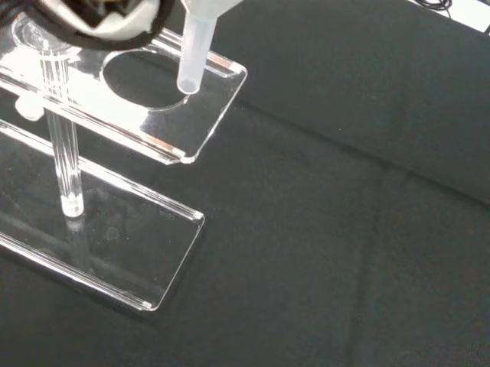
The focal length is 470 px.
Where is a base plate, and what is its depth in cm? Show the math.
Position in the image: (126, 248)
Edges: (55, 271), (103, 168)
Span in pixels = √((103 - 55)² + (271 - 168)²) = 114 px
True span ≈ 10.1 cm
Distance = focal length · true span / span in pixels = 470 · 10.1 / 114 = 41.6 cm
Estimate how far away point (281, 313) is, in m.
0.39
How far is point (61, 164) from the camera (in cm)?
32.9
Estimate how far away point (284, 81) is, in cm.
54.7
